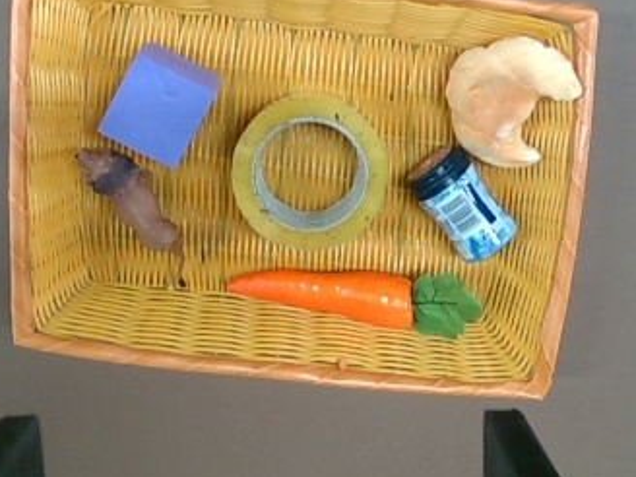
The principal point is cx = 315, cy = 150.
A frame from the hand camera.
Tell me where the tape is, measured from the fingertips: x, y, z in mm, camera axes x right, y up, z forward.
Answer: (-6, 4, 394)
